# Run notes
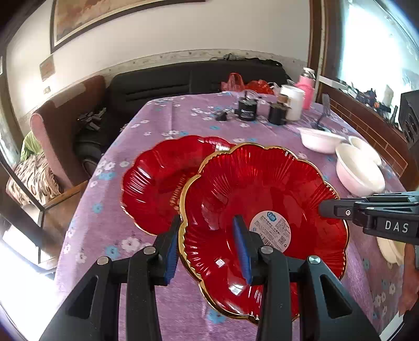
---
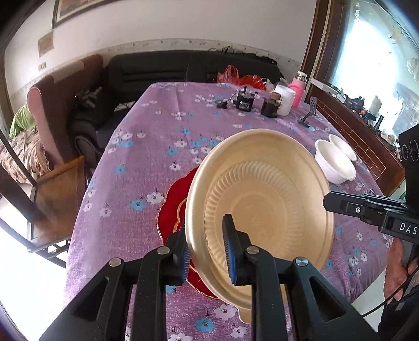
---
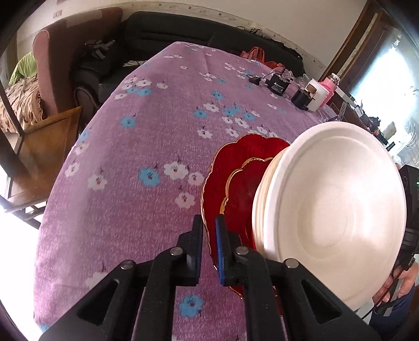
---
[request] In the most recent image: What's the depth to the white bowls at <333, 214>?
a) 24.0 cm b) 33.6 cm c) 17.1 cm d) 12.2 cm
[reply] d)
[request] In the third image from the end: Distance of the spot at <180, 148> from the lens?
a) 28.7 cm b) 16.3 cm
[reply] a)
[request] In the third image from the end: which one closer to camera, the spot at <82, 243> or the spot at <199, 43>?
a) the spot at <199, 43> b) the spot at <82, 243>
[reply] b)
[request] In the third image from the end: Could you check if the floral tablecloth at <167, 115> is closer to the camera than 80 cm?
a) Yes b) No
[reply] a)
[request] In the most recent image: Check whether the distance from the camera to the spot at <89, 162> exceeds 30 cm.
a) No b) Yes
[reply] a)
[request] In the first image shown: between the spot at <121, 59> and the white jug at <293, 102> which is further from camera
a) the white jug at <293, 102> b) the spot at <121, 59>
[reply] b)
